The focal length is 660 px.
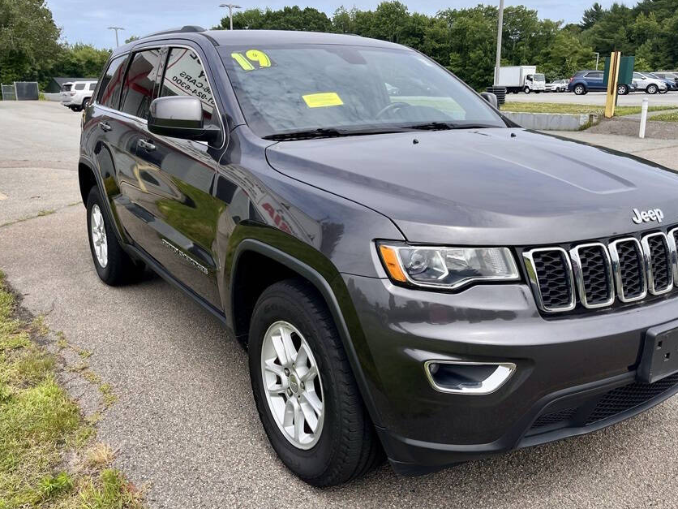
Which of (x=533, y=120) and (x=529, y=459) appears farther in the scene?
(x=533, y=120)

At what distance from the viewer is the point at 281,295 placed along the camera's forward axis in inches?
98.7

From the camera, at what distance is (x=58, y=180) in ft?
35.0

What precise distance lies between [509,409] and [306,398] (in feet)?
2.69

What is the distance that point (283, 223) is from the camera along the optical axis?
8.21 ft

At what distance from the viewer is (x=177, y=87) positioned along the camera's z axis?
3.70 m

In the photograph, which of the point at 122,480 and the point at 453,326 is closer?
the point at 453,326

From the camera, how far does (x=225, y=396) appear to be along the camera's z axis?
133 inches

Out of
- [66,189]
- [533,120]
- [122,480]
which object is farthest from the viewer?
[533,120]

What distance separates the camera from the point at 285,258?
8.11 ft

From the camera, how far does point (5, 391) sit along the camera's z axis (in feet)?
10.9

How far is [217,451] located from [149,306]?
2054 mm

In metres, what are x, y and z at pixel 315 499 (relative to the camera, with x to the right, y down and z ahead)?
(-0.09, 0.94, 2.54)

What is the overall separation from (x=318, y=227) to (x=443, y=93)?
1.82m

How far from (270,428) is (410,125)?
63.7 inches

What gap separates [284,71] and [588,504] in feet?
7.85

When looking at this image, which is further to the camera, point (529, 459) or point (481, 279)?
point (529, 459)

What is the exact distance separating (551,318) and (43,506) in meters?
1.94

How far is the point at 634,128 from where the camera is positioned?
16479mm

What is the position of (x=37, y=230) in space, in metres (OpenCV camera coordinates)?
(-3.20, -0.25, 7.08)

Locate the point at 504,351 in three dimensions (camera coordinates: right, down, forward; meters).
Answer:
(0.50, 0.29, 1.98)

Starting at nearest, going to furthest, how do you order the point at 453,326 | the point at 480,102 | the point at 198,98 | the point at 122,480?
1. the point at 453,326
2. the point at 122,480
3. the point at 198,98
4. the point at 480,102

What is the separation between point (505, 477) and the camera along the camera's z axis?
2.64m
